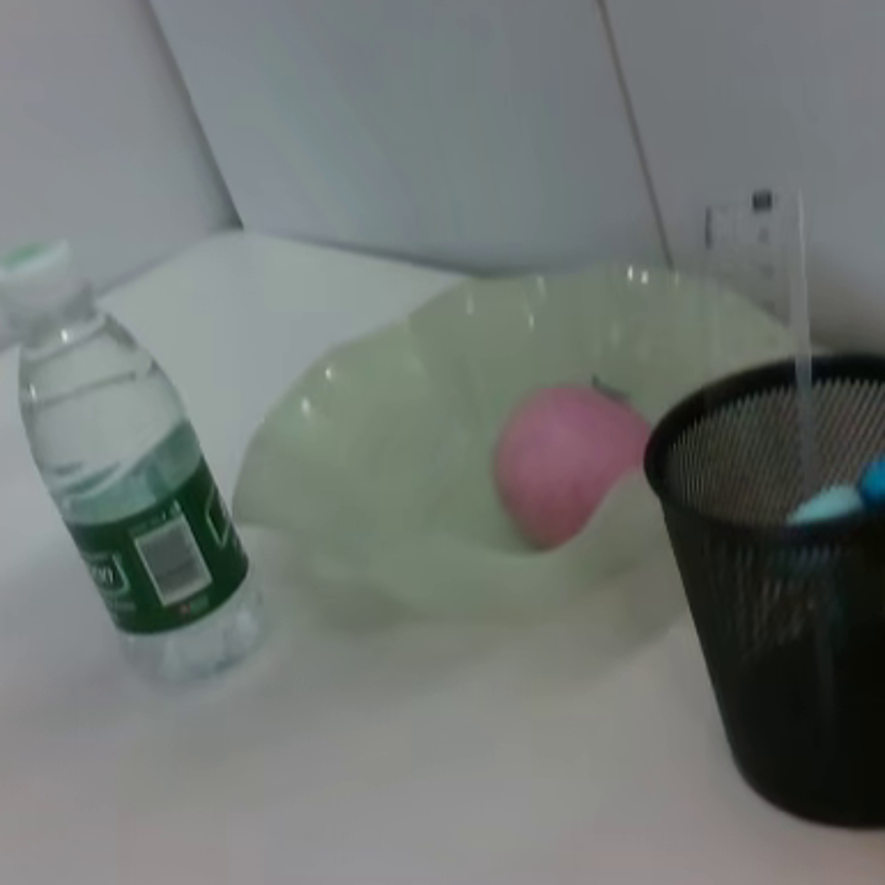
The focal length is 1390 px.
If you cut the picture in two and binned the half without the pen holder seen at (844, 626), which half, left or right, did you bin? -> Left.
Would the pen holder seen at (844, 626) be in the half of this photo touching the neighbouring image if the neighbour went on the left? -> No.
